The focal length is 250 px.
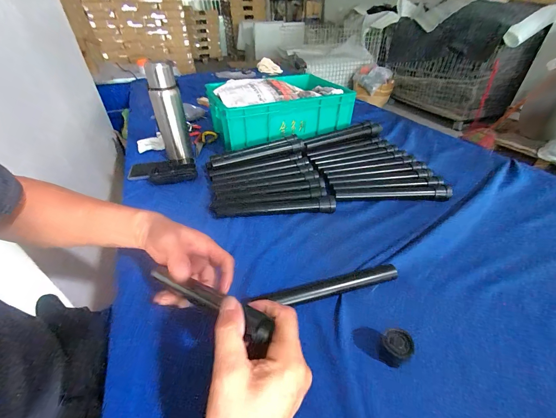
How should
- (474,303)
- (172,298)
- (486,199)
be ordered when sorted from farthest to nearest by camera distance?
(486,199) → (474,303) → (172,298)

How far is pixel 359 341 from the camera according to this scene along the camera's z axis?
12.86 inches

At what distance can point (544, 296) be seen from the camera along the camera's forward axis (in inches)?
14.62

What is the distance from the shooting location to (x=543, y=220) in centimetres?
49.2

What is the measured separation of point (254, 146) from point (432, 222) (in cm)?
45.2

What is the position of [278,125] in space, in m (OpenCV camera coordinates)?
(0.000, -0.235, 0.712)

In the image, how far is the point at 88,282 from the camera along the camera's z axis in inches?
35.08

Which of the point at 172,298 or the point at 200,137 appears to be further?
the point at 200,137

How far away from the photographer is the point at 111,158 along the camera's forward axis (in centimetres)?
121.3

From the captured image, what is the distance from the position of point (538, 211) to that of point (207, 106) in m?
1.087

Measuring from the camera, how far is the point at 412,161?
0.648 meters

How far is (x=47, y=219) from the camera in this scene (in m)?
0.344

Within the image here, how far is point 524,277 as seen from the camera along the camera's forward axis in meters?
0.398

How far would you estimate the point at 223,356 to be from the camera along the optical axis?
0.194m

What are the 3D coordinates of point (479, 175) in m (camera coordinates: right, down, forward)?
(0.500, -0.082, 0.630)

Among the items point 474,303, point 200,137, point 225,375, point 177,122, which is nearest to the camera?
point 225,375

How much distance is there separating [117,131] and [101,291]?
95.4cm

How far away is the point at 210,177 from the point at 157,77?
25.6 centimetres

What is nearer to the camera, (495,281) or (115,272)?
(495,281)

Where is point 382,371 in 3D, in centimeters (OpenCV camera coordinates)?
(12.4, 19.2, 30.0)

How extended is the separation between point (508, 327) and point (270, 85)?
30.05 inches

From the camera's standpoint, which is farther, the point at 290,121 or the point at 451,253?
the point at 290,121

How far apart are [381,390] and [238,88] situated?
2.493 ft
